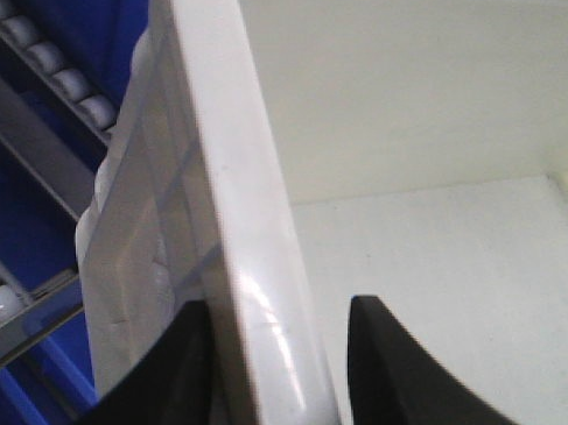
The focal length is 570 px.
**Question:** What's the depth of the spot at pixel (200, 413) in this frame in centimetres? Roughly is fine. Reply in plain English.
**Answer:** Roughly 8 cm.

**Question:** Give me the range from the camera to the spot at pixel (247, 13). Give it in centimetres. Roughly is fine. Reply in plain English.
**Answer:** That's 18 cm.

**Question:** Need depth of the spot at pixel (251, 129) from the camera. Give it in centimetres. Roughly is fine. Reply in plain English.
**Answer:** I'd say 11 cm.

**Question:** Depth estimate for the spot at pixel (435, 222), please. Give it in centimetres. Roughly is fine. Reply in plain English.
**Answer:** 39 cm from the camera.

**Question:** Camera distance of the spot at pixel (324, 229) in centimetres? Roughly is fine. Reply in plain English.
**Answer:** The camera is 35 cm from the spot at pixel (324, 229).

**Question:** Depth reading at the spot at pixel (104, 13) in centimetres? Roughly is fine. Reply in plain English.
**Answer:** 46 cm or so.

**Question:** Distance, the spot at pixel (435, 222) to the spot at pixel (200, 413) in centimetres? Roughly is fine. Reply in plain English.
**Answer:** About 33 cm, straight-line.

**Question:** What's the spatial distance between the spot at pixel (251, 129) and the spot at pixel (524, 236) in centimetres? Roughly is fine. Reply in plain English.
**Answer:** It comes to 36 cm.

